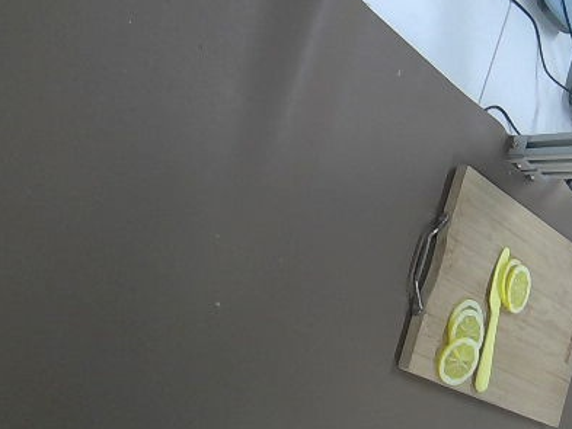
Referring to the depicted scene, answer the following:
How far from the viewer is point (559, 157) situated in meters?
0.76

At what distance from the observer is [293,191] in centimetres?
62.6

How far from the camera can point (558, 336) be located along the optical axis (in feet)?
2.88

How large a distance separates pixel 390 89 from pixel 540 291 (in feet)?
1.14

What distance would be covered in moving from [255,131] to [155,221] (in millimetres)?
123

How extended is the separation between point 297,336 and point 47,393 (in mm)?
230

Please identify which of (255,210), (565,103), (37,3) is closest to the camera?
(37,3)

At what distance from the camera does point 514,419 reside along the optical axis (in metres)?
0.85

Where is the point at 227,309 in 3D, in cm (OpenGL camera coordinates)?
(-5.0, -8.2, -58.7)

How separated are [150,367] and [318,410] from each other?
188 millimetres

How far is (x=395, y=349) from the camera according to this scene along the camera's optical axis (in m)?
0.71

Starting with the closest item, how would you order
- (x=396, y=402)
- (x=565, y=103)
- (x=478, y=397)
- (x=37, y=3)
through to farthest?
(x=37, y=3) < (x=396, y=402) < (x=478, y=397) < (x=565, y=103)

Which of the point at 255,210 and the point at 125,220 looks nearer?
the point at 125,220

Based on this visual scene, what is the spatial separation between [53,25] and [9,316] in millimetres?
207

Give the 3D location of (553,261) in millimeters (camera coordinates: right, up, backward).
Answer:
(349, -60, -862)

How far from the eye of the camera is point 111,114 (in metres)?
0.52

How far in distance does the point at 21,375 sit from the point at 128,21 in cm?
27.4

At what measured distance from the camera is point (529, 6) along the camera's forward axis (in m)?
1.00

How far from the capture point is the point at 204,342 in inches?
22.61

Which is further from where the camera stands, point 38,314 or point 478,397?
point 478,397

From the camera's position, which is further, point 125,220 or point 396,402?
point 396,402

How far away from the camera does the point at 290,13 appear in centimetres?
62.1

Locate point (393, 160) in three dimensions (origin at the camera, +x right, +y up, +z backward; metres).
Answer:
(0.112, 0.056, -0.702)
